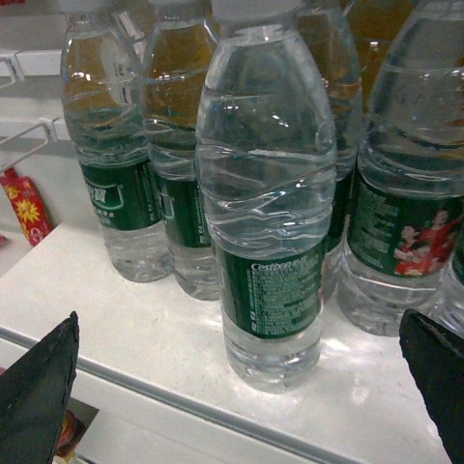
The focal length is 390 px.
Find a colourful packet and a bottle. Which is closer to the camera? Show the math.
Colourful packet: pixel (20, 188), depth ≈ 74.2 cm
Bottle: pixel (265, 152), depth ≈ 15.0 cm
Depths: 15.0 < 74.2
Closer to the camera: bottle
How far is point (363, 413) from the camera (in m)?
0.230
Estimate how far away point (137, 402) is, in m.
0.263
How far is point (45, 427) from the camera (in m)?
0.082
